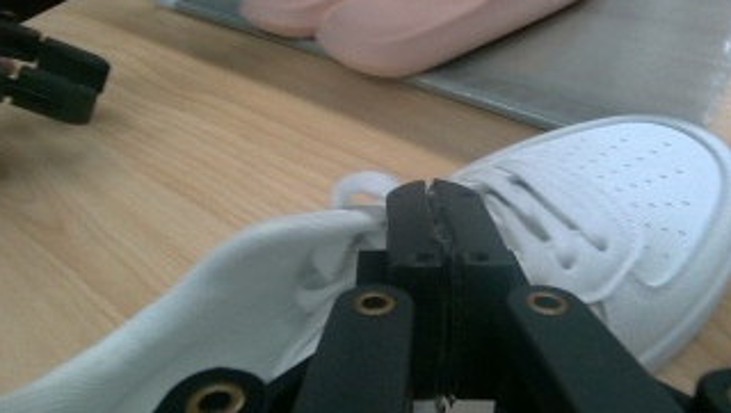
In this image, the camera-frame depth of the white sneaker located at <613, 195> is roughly 16.0 centimeters.
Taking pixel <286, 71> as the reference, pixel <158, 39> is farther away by 6.3 centimeters.
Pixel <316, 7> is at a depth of 34.7 centimeters.
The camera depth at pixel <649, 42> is 31.0 centimeters.
